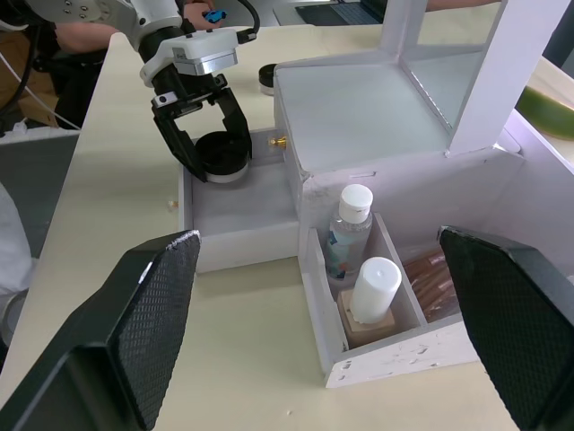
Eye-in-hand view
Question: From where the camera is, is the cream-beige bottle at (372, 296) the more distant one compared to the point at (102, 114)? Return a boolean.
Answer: False

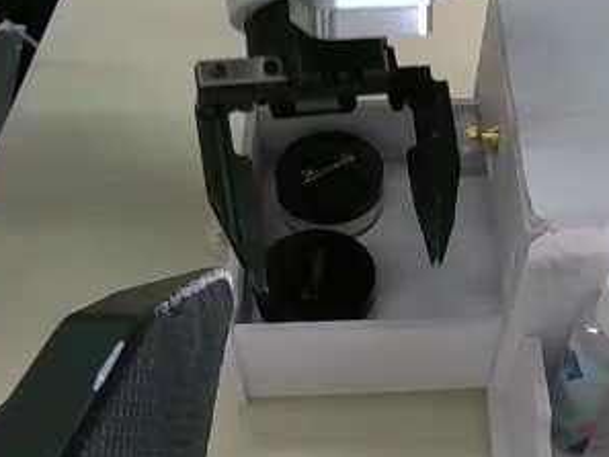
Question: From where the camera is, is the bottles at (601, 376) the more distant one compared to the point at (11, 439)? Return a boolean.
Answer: True

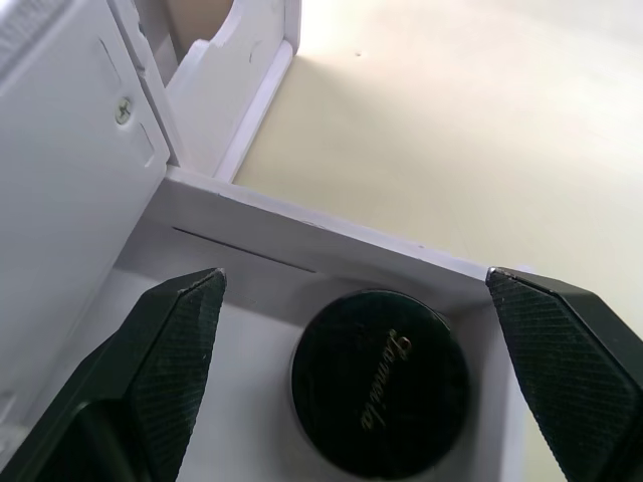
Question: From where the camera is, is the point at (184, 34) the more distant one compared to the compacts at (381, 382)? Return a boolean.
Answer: True

